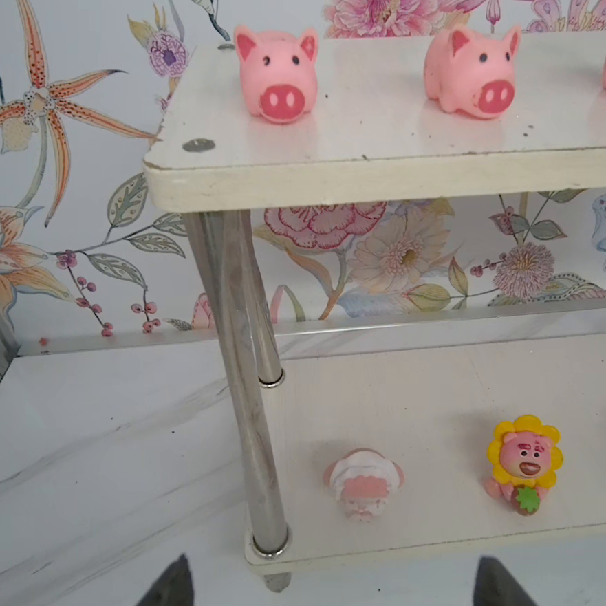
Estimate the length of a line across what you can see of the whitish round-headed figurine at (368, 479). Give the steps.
Physical size ~ 4.8 cm
Edge pixels: (338, 500), (393, 463)
Size in pixels = sqrt((393 - 338)**2 + (500 - 463)**2) = 66 px
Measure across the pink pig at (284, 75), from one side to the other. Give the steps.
Physical size ~ 2.9 cm
Edge pixels: (240, 74), (316, 76)
Size in pixels = sqrt((316 - 240)**2 + (76 - 74)**2) = 76 px
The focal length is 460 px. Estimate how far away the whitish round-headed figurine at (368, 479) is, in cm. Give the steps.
Distance = focal length * physical size / size in pixels = 460 * 4.8 / 66 = 33.5 cm
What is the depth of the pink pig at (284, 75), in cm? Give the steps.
Distance = focal length * physical size / size in pixels = 460 * 2.9 / 76 = 17.6 cm
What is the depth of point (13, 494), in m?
0.451
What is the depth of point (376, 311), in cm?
67.7
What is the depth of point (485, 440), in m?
0.419
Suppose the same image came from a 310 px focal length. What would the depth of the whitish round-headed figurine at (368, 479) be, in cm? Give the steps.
Distance = focal length * physical size / size in pixels = 310 * 4.8 / 66 = 22.5 cm
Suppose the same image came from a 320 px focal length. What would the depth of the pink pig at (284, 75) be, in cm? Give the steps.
Distance = focal length * physical size / size in pixels = 320 * 2.9 / 76 = 12.2 cm
